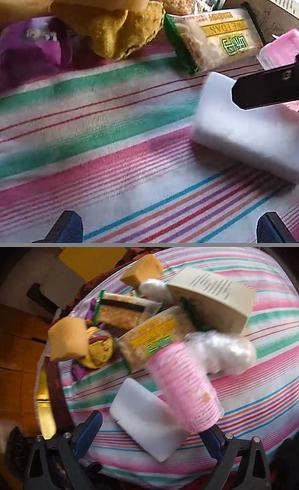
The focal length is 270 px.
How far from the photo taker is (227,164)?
7.12 inches

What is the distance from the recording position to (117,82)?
19.6 centimetres

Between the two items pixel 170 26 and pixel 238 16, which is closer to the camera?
pixel 170 26

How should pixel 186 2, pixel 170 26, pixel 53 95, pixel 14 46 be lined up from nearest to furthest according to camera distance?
1. pixel 14 46
2. pixel 53 95
3. pixel 170 26
4. pixel 186 2

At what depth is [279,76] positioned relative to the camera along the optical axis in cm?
12.0

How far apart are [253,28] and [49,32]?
19.1 cm

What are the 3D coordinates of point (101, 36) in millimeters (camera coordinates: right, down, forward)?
(-32, -57, 175)

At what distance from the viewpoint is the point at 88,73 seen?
195mm

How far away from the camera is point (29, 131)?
15.9cm

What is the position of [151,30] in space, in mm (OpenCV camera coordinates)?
(1, -66, 191)

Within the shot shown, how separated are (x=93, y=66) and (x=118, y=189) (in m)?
0.095

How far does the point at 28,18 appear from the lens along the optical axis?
0.593ft

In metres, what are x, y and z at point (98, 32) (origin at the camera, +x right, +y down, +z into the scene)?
(-0.034, -0.059, 0.172)

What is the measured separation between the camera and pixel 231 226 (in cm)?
15.7

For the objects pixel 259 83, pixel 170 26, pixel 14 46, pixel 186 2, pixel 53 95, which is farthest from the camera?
pixel 186 2

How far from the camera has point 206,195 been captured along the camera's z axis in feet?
0.541

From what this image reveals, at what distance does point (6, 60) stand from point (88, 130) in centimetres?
7.1

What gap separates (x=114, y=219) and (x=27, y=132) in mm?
75

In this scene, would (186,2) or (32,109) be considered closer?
(32,109)

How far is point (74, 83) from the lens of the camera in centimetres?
18.7

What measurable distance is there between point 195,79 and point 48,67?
0.375 feet

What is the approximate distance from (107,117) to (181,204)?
72 mm

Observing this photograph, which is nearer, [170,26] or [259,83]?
[259,83]
